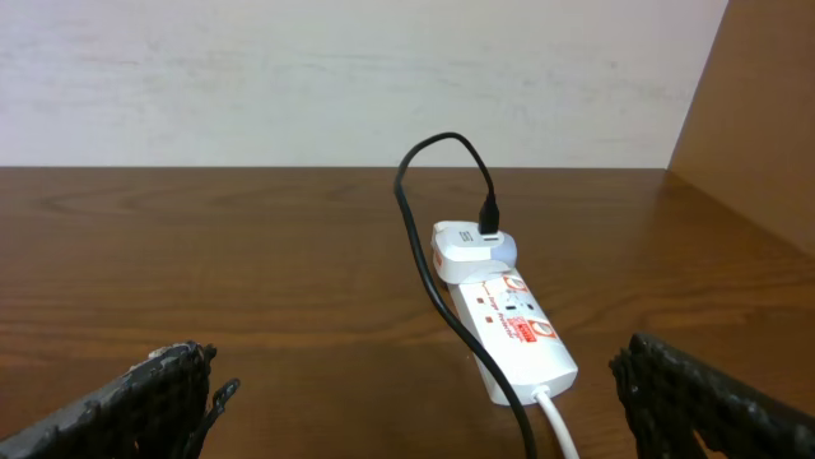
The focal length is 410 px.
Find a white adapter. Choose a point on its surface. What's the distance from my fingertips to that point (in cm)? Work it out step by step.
Where the fingertips would meet: at (402, 379), depth ~ 9.5 cm
White adapter: at (502, 316), depth ~ 32.5 cm
Ahead = object depth - fingertip depth = 32.5 - 9.5 = 23.0 cm
Right of the fingertips ~ 7.8 cm
Down from the fingertips ~ 3.5 cm
Distance = sqrt(ahead**2 + right**2 + down**2) = sqrt(23.0**2 + 7.8**2 + 3.5**2) = 24.5 cm
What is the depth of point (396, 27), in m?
0.54
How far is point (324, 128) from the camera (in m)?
0.59
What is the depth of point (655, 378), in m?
0.08
